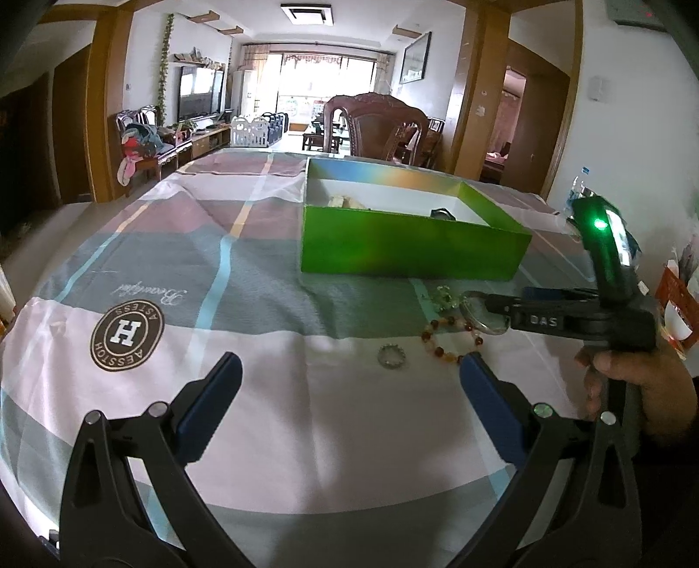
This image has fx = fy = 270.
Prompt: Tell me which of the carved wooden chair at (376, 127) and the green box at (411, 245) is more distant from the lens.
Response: The carved wooden chair

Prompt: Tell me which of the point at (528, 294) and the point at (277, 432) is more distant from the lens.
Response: The point at (528, 294)

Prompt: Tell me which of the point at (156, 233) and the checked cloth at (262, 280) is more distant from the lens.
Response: The point at (156, 233)

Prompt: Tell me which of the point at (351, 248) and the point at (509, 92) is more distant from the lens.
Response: The point at (509, 92)

